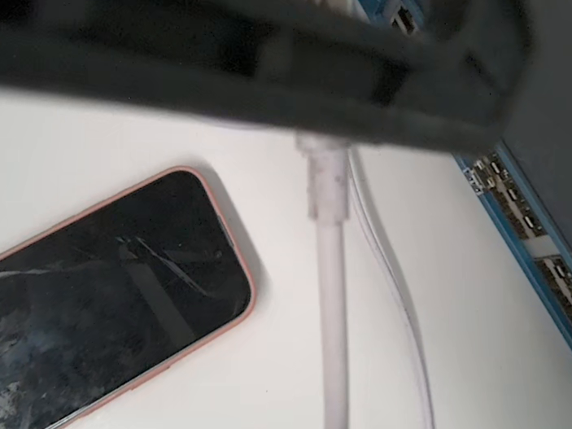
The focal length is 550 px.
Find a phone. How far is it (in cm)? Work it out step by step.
Location: (22, 343)
Endpoints: (16, 247), (98, 405)
Size in pixels = √((98 - 16)² + (405 - 247)²) = 178 px
Physical size ≈ 7.3 cm
Depth = focal length · physical size / size in pixels = 550 · 7.3 / 178 = 22.6 cm
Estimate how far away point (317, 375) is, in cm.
25.5
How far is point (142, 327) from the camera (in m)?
0.24
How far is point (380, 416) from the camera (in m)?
0.26
